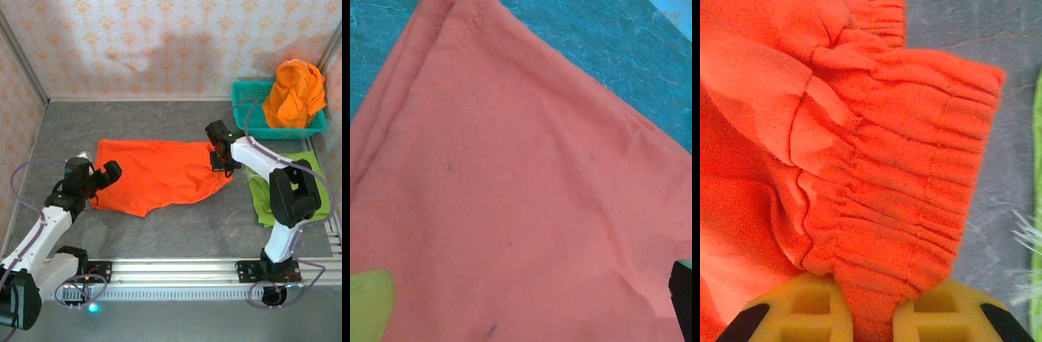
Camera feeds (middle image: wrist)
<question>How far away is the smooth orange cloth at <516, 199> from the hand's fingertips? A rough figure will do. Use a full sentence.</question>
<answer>The smooth orange cloth at <516, 199> lies roughly 0.13 m from the fingertips.</answer>
